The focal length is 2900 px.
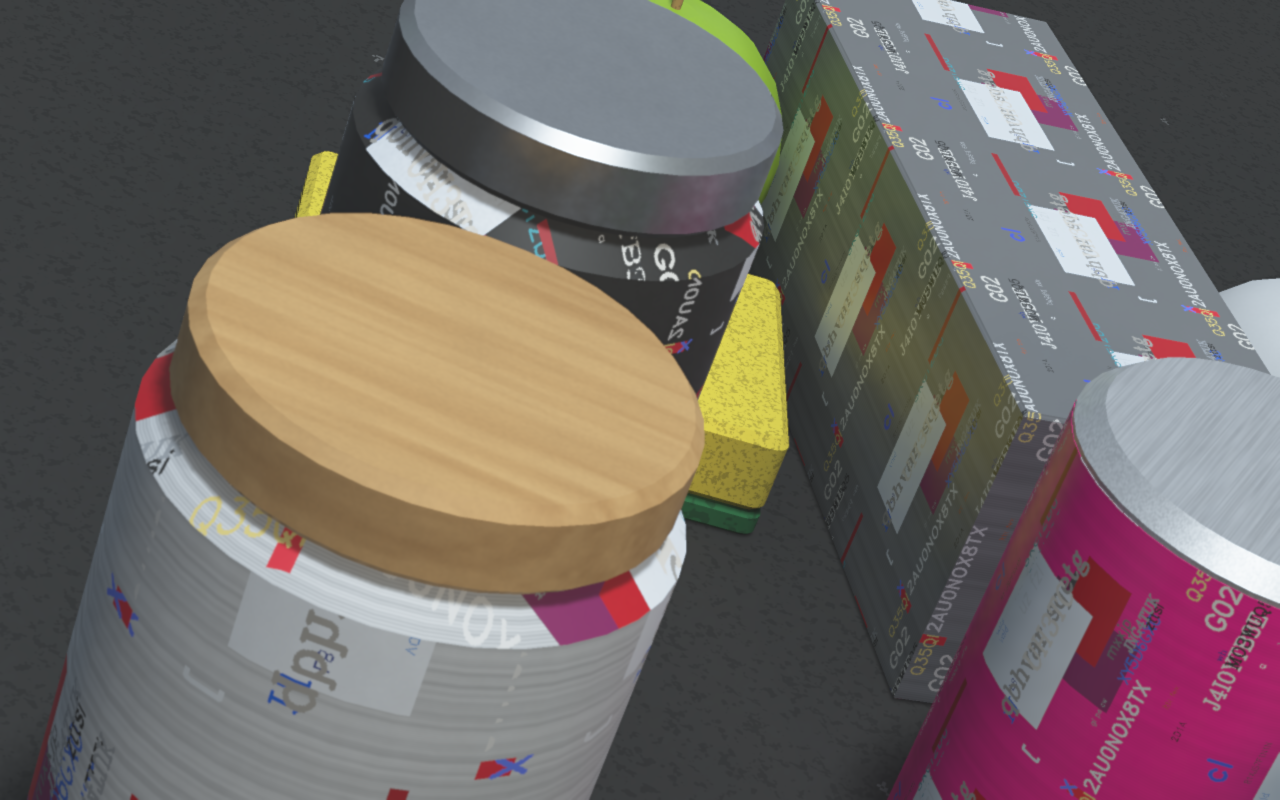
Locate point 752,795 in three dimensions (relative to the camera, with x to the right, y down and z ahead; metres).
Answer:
(0.021, 0.075, 0.550)

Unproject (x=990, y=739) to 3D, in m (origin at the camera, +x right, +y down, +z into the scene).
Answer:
(0.060, 0.058, 0.495)

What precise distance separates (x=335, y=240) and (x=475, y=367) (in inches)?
1.29

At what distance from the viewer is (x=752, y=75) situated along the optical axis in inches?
19.37

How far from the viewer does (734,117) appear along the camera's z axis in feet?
1.560

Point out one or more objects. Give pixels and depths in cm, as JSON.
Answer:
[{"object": "jar", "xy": [378, 530], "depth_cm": 37.5}]

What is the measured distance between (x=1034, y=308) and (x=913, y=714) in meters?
0.087

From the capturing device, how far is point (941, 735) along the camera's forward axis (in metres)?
0.510

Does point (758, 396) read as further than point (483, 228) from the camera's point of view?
Yes

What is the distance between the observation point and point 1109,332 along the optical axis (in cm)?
59.6

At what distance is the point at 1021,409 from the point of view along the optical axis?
21.95 inches

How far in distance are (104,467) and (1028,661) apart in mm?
193

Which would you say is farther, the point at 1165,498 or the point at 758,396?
the point at 758,396

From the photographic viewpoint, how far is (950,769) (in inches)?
19.89

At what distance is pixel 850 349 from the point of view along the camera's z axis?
64.2cm

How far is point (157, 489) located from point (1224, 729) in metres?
0.182

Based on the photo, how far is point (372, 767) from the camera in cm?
39.0

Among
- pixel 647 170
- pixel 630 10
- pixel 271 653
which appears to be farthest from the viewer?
pixel 630 10
